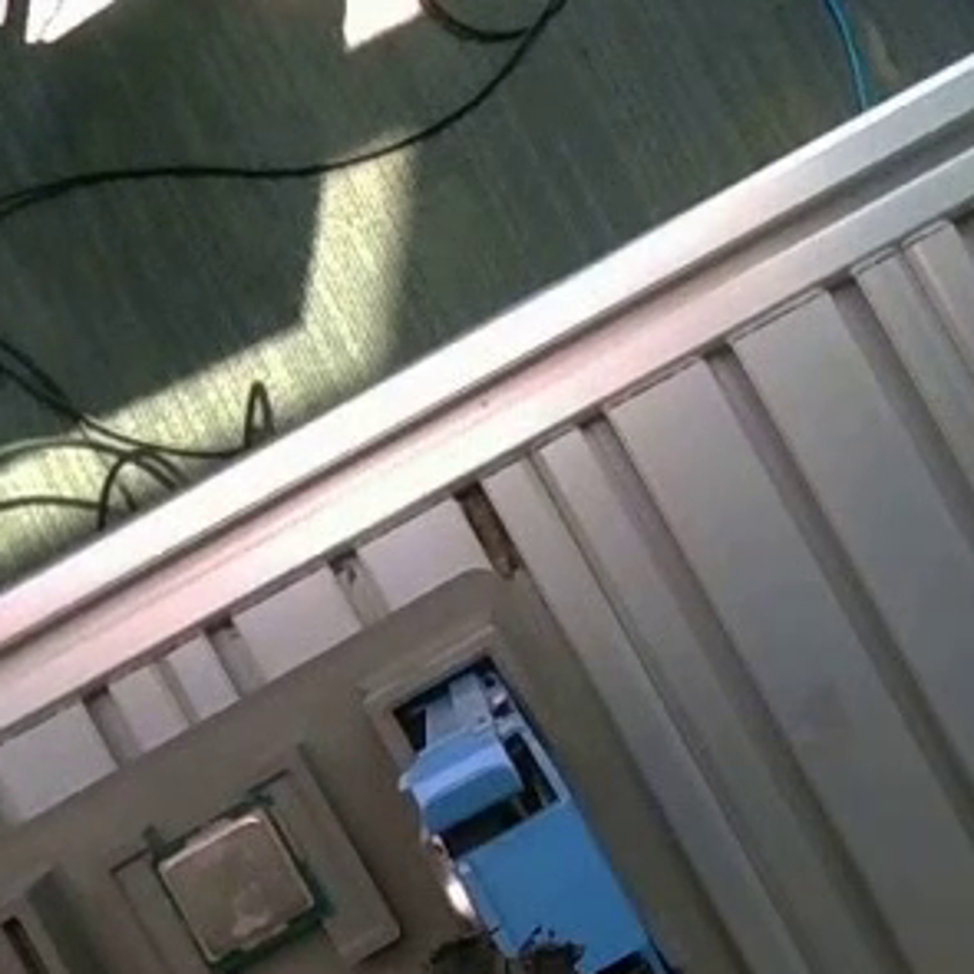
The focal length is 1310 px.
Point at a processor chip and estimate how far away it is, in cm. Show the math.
Position in the image: (236, 879)
Endpoints: (207, 831), (266, 938)
Span in the image = √((266 − 207)² + (938 − 831)²) = 122 px
Physical span ≈ 3.3 cm
Distance from the camera = focal length × physical span ÷ span in the image = 1310 × 3.3 ÷ 122 = 35.4 cm
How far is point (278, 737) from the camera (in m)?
0.356
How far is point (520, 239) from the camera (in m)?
1.200
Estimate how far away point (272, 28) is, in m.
1.206
